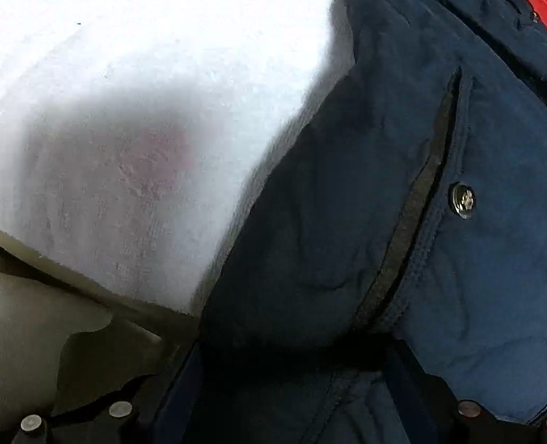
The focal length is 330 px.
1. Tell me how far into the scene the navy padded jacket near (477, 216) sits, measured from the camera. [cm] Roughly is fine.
12 centimeters
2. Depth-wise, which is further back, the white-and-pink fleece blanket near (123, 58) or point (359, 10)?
point (359, 10)
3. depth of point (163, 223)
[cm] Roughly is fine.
11 centimeters
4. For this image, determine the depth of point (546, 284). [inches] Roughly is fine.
5 inches
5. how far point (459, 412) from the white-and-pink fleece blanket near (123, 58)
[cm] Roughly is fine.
17 centimeters
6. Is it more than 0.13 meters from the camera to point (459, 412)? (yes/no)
no
